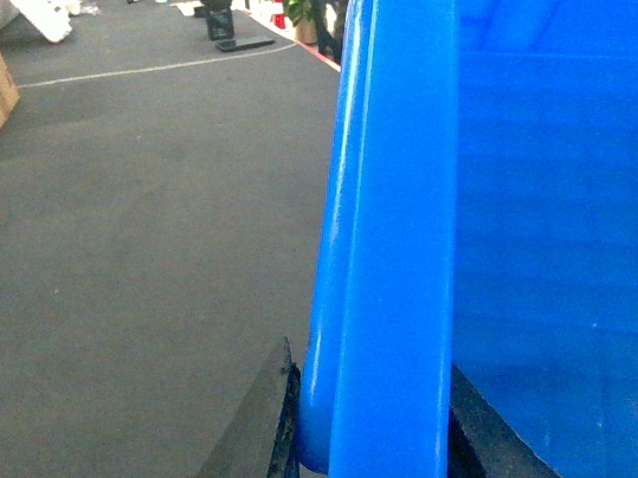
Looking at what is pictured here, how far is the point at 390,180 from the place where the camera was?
2.89 inches

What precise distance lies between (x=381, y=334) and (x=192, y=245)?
0.583 meters

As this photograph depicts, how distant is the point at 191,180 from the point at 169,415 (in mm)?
456

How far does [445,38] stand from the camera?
8.1 cm

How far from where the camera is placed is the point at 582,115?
265 mm

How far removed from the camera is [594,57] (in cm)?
26.1

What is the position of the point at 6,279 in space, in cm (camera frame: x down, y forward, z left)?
(5.0, 57.9, 38.4)

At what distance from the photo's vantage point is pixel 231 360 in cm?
45.1

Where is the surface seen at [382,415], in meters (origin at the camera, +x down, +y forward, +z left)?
(0.024, 0.064, -0.009)

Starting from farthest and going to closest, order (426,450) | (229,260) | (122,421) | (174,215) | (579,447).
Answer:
1. (174,215)
2. (229,260)
3. (122,421)
4. (579,447)
5. (426,450)

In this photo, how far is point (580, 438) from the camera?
0.209 meters

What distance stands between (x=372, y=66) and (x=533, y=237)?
0.184 m

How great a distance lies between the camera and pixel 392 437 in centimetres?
6.3

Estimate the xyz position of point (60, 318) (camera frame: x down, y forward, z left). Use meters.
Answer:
(0.087, 0.514, 0.281)

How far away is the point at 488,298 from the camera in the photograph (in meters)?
0.223

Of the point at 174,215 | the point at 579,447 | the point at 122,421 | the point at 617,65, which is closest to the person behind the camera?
the point at 579,447

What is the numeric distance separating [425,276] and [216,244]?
574mm

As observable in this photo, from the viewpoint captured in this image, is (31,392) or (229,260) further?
(229,260)

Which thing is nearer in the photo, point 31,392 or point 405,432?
point 405,432

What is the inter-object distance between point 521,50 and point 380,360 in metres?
0.250

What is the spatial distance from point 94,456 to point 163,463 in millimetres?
59

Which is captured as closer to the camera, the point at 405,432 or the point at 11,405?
the point at 405,432

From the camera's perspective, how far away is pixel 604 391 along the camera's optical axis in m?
0.214
